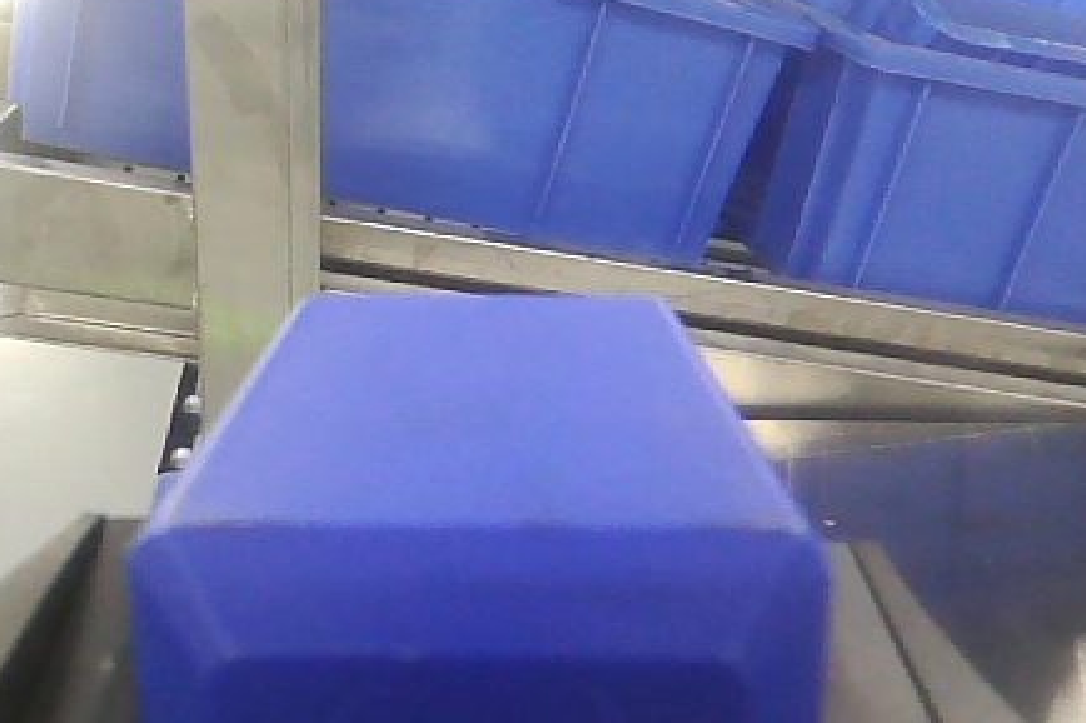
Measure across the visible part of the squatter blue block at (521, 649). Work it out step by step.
True size: about 4.2 cm
Edge pixels: (138, 649), (822, 649)
Size in the image = 822 - 138 = 684 px
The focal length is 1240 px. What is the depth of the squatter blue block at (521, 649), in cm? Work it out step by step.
Distance from the camera = focal length * true size / size in the image = 1240 * 4.2 / 684 = 7.6 cm
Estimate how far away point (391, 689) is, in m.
0.074
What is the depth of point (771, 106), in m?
0.785
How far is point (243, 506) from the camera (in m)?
0.079
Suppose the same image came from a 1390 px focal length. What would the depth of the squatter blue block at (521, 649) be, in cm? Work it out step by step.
Distance from the camera = focal length * true size / size in the image = 1390 * 4.2 / 684 = 8.5 cm
